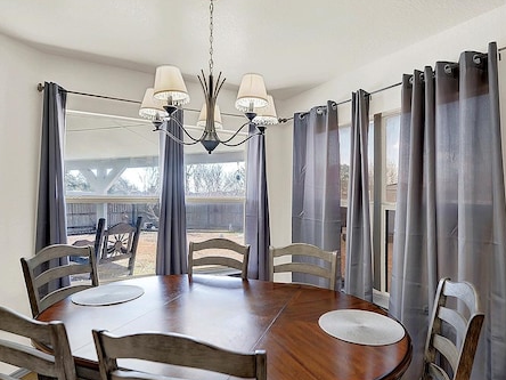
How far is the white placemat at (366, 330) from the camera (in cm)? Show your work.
Edges: (317, 320), (405, 334)
Real span ~ 38.0 cm
Span in the image = sqrt((405 - 317)**2 + (334 - 320)**2) = 89 px
Focal length ~ 350 px
Distance = focal length * real span / span in the image = 350 * 38.0 / 89 = 149.4 cm
